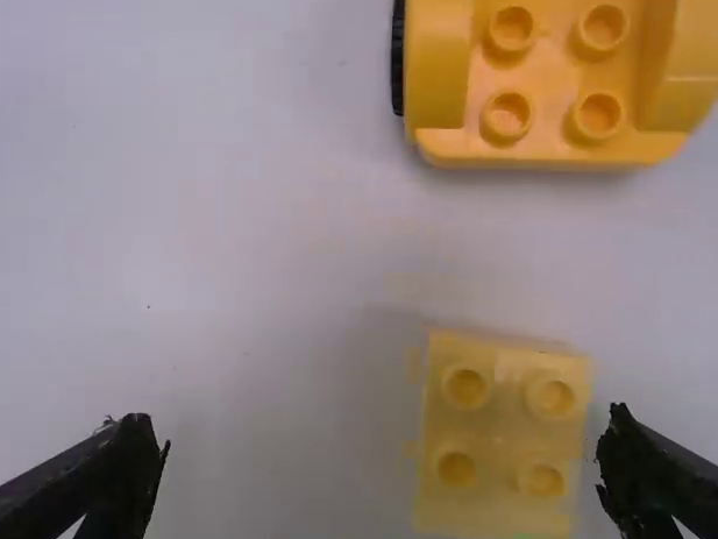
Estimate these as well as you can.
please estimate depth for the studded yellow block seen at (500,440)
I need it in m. 0.087 m.
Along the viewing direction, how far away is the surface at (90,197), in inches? 4.8 in.
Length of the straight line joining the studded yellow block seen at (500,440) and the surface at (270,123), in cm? 9.0 cm.
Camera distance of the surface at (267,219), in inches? 4.6 in.
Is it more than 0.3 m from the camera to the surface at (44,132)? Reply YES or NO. NO.
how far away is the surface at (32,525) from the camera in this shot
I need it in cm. 6.2 cm.
